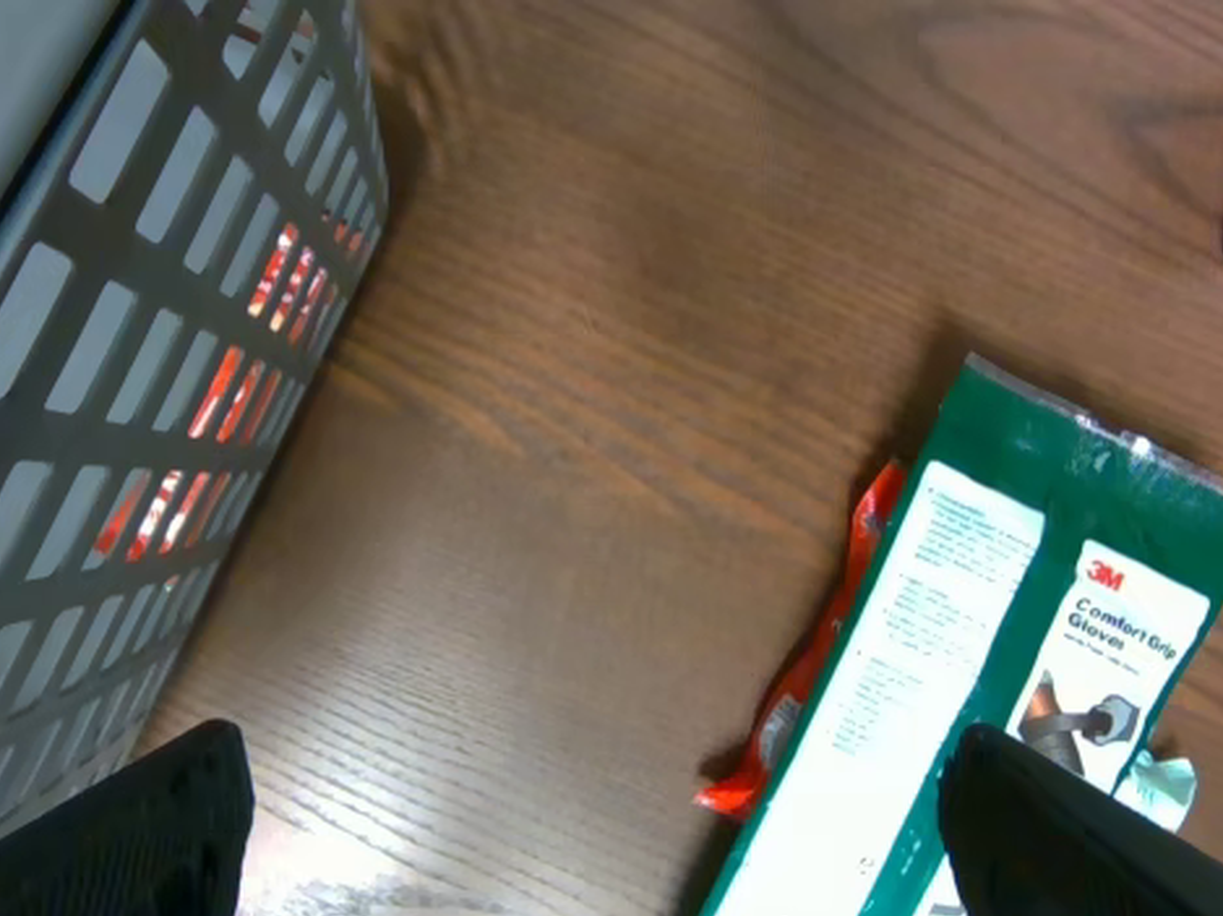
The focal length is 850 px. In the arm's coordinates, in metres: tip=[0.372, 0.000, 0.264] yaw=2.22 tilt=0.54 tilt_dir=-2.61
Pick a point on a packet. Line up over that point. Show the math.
Packet: pixel (1067, 546)
Spot straight below the gripper: (542, 600)
Error right in the image ≈ 0.204 m
Error up in the image ≈ 0.024 m
Image right, in the arm's axes = (cos(yaw), sin(yaw)) = (cos(2.22), sin(2.22)) = (-0.605, 0.797)
Image up, in the arm's axes = (-sin(yaw), cos(yaw)) = (-0.797, -0.605)
Move = error right × image right + error up × image up = 0.204 × (-0.605, 0.797) + 0.024 × (-0.797, -0.605) = (-0.143, 0.148) m
Target = tip + move = (0.372, 0.000) + (-0.143, 0.148) = (0.229, 0.148) m
Length of the move = √((-0.143)² + 0.148²) = 0.206 m
Lined up before moving (within 0.02 m)? 0.206 ≥ 0.02, so no
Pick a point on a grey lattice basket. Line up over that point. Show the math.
Grey lattice basket: pixel (1, 497)
Spot straight below the gripper: (542, 600)
Error right in the image ≈ -0.102 m
Error up in the image ≈ 0.032 m
Image right, in the arm's axes = (cos(yaw), sin(yaw)) = (cos(2.22), sin(2.22)) = (-0.605, 0.797)
Image up, in the arm's axes = (-sin(yaw), cos(yaw)) = (-0.797, -0.605)
Move = error right × image right + error up × image up = -0.102 × (-0.605, 0.797) + 0.032 × (-0.797, -0.605) = (0.036, -0.101) m
Target = tip + move = (0.372, 0.000) + (0.036, -0.101) = (0.408, -0.101) m
Length of the move = √(0.036² + (-0.101)²) = 0.107 m
Lined up before moving (within 0.02 m)? 0.107 ≥ 0.02, so no
